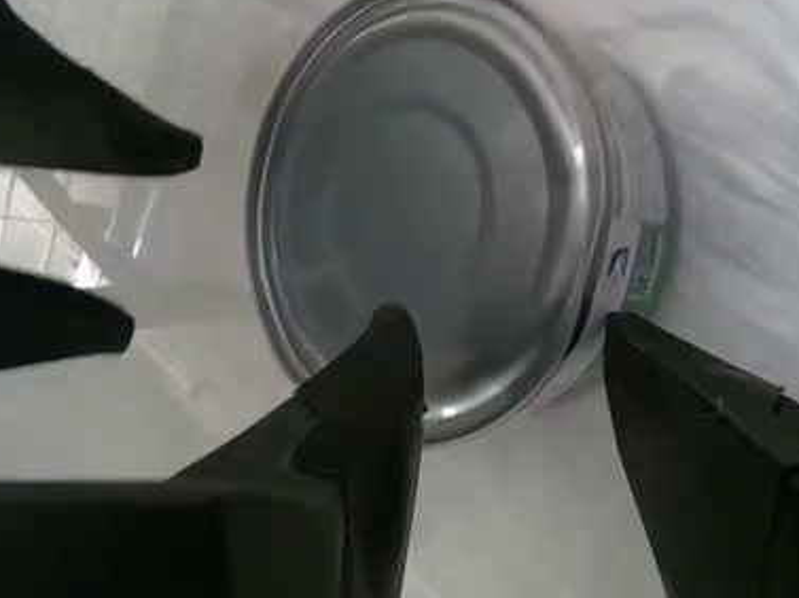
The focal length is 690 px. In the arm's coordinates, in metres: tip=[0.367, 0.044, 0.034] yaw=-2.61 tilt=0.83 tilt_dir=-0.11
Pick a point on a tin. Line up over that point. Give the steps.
Tin: pixel (420, 198)
Going straight down, the gripper lands at: (514, 335)
Error right in the image: about -0.014 m
Error up in the image: about 0.022 m
Image right, in the arm's axes = (cos(yaw), sin(yaw)) = (cos(-2.61), sin(-2.61)) = (-0.862, -0.507)
Image up, in the arm's axes = (-sin(yaw), cos(yaw)) = (0.507, -0.862)
Move = error right * image right + error up * image up = -0.014 * (-0.862, -0.507) + 0.022 * (0.507, -0.862) = (0.023, -0.012) m
Target = tip + move = (0.367, 0.044) + (0.023, -0.012) = (0.390, 0.032) m
Length of the move = sqrt(0.023^2 + (-0.012)^2) = 0.026 m
Lined up already (within 0.02 m)? 0.026 >= 0.02, so no
